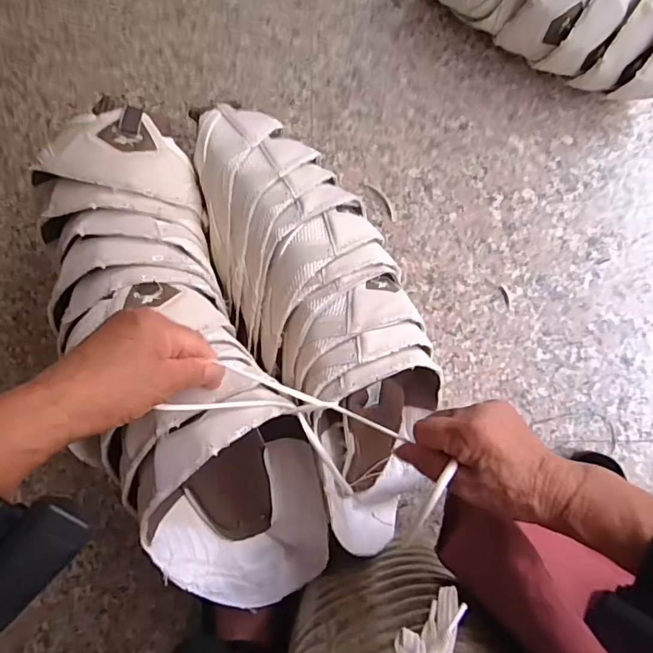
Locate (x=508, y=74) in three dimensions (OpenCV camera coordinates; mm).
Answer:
(225, -311, 589)

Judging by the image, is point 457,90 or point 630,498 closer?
point 630,498

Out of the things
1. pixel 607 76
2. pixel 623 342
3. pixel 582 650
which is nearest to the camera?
pixel 582 650

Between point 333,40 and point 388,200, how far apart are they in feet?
0.716

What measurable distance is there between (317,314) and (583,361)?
1.129ft

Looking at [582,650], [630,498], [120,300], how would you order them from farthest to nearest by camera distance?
[120,300], [630,498], [582,650]

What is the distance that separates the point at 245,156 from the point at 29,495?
46.1cm

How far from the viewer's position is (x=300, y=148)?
46.9 centimetres

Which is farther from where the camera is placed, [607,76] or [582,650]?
[607,76]

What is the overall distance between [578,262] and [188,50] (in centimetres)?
54.7

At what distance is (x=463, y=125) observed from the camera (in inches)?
22.95

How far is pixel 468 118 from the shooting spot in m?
0.583

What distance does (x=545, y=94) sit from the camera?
58.4cm

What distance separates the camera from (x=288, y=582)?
18.64 inches

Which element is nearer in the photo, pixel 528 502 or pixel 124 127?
pixel 528 502

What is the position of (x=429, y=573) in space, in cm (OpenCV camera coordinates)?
(9.2, 22.1, 42.7)

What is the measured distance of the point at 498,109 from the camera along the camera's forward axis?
1.924 ft

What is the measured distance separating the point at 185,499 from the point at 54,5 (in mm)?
633

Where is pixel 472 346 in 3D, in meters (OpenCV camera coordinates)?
(0.171, 0.023, 0.558)

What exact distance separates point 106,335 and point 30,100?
48.2 cm

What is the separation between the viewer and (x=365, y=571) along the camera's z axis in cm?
46.0

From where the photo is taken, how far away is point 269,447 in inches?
17.31

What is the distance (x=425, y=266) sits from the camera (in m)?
0.568
